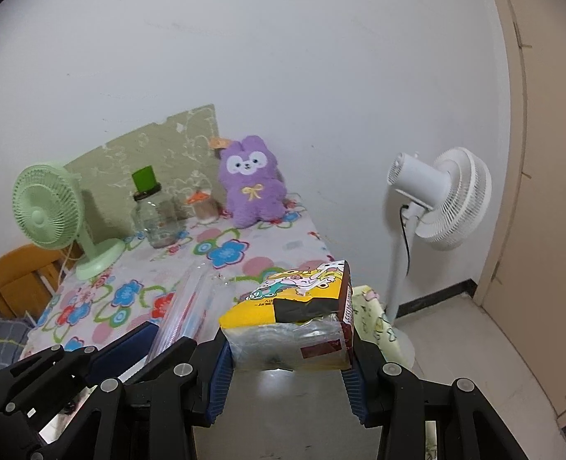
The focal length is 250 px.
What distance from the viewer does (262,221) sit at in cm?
57.1

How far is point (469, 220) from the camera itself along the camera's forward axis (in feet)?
1.521

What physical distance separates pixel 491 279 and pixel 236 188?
3.913 feet

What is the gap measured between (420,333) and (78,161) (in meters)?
1.467

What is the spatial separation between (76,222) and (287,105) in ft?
1.890

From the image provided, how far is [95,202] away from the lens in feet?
1.983

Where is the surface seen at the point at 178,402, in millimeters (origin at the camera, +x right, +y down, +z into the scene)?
(-31, 48, 56)

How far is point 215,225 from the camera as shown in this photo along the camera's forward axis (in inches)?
23.62

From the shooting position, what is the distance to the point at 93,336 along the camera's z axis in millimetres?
328

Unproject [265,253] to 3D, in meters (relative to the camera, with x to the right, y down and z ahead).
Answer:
(-0.032, 0.042, 0.460)

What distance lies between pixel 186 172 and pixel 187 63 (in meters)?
0.294

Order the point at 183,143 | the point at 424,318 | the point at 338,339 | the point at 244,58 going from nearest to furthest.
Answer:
the point at 338,339 < the point at 244,58 < the point at 183,143 < the point at 424,318

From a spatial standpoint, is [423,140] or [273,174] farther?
[423,140]

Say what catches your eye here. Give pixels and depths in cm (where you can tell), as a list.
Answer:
- beige door (557, 180)
- yellow cartoon-print tissue pack (297, 316): 8.4 cm
- white standing fan (438, 196): 54.9 cm
- wooden chair (16, 279)

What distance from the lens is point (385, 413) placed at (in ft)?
0.183

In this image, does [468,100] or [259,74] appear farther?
[468,100]

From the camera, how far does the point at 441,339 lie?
91.8 centimetres

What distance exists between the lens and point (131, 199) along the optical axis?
0.629 meters
